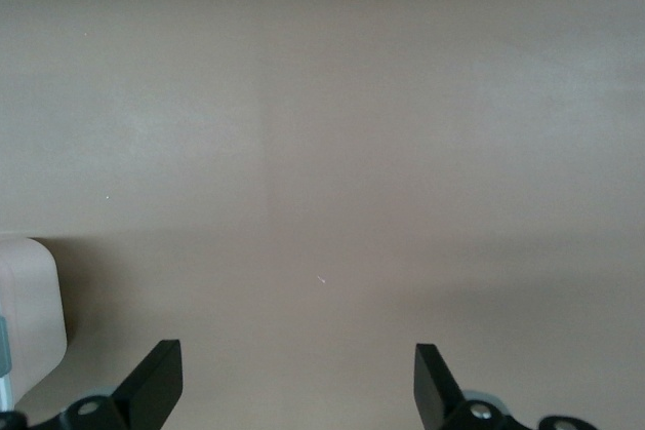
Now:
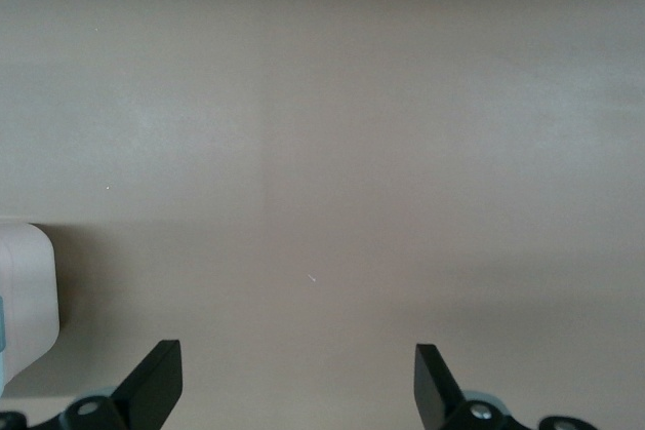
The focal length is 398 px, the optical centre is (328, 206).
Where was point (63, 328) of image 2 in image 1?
[70, 344]
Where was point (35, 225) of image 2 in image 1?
[34, 239]
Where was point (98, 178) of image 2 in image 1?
[97, 187]
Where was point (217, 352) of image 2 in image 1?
[229, 359]
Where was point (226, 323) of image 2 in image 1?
[236, 330]
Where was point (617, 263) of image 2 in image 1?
[635, 248]
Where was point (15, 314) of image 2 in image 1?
[20, 333]
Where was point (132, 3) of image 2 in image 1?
[121, 5]
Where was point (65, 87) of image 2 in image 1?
[57, 96]
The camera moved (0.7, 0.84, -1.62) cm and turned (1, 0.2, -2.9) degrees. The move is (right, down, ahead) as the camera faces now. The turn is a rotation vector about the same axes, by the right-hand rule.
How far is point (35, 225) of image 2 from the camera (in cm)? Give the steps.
Match in image 1: (34, 239)
Lens distortion: small
Without the rotation = (34, 239) rotated by (-1, -0.2, 2.9) degrees = (30, 231)
Disparity in y = 231 − 225 = 6 px, too small to triangulate
Depth by eye ≈ 56.7 cm
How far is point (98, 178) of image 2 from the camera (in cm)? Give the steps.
Match in image 1: (97, 187)
Lens distortion: small
Without the rotation = (97, 187) rotated by (-1, -0.2, 2.9) degrees = (96, 182)
Disparity in y = 182 − 178 = 4 px, too small to triangulate
Depth by eye ≈ 56.2 cm
